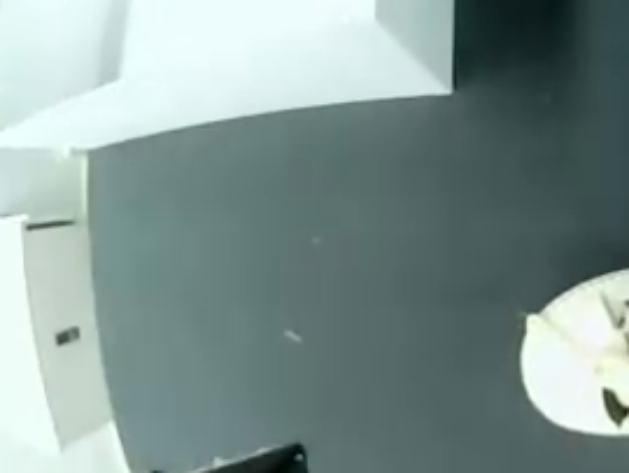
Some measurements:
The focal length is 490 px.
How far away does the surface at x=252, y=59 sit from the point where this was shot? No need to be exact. 23 centimeters
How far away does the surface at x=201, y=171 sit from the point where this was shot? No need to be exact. 40 centimeters
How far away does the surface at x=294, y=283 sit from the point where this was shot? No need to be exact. 37 centimeters
